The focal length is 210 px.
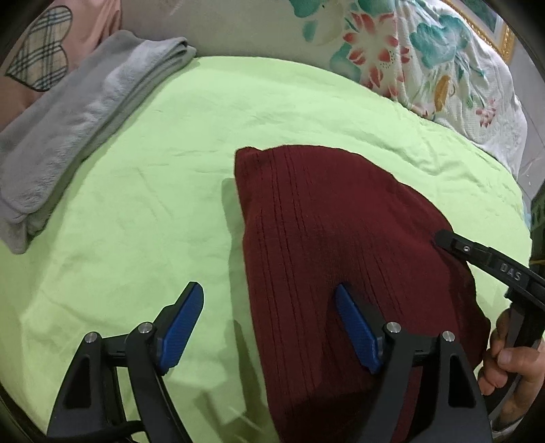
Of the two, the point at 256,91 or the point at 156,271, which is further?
the point at 256,91

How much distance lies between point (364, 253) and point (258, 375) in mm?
115

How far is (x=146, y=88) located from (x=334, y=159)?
0.342 m

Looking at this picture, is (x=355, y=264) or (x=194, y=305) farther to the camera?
(x=355, y=264)

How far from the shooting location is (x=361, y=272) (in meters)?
0.119

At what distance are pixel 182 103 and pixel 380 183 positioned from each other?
30.2 centimetres

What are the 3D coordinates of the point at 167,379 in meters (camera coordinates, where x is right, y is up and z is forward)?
(-0.075, -0.112, 0.115)

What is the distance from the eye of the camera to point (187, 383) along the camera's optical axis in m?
0.117

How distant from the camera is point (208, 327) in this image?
0.143m

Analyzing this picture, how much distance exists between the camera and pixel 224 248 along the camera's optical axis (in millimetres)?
178

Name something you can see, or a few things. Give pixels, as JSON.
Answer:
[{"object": "folded grey towel", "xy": [78, 126]}, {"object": "floral pillow", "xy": [419, 58]}]

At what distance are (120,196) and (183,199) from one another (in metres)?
0.079

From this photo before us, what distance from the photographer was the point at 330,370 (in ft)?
0.295

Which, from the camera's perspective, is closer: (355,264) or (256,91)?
(355,264)

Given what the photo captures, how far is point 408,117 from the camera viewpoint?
372mm

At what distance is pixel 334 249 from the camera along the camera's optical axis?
12.4 cm

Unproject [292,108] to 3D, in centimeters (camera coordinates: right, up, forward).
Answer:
(3.7, 19.1, 29.1)

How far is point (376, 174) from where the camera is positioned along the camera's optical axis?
0.182 metres
